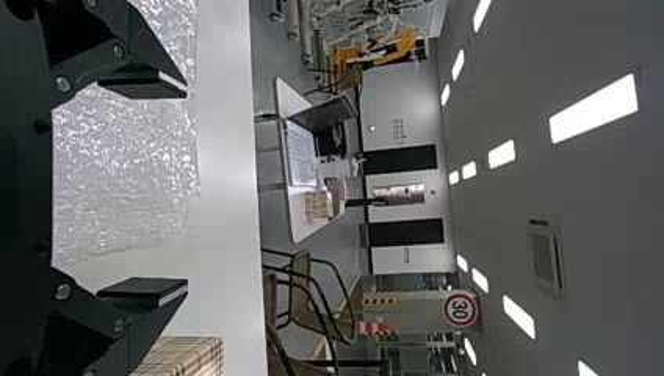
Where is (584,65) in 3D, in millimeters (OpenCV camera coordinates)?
(2067, -1015, 2814)

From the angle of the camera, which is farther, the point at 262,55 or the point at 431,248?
the point at 431,248

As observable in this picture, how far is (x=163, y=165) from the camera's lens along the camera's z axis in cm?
36.6

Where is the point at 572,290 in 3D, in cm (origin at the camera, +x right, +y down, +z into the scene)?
(230.4, 102.2, 330.4)

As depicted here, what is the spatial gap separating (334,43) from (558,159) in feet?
11.940

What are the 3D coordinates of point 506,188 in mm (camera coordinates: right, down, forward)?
(2470, 34, 4944)

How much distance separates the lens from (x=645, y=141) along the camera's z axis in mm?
2197

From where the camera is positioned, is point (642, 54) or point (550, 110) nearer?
point (642, 54)

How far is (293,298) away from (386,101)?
6.532 metres

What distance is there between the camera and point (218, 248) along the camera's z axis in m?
0.515

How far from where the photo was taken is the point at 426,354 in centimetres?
802.7

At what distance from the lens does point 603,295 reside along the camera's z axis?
280.5cm

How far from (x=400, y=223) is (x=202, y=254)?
25.685 ft

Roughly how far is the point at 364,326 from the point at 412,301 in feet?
10.698

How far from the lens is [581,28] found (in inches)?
110.61

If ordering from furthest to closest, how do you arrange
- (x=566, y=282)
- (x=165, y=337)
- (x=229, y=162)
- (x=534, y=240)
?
(x=534, y=240)
(x=566, y=282)
(x=229, y=162)
(x=165, y=337)

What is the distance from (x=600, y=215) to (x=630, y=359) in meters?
1.092

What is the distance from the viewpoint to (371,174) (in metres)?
7.925

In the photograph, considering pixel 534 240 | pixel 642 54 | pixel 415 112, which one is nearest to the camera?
pixel 642 54

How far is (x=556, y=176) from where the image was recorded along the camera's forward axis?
11.306 ft

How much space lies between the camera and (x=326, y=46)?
554.4 cm

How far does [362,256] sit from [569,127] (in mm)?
5801

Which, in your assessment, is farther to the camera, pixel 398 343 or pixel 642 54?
pixel 398 343
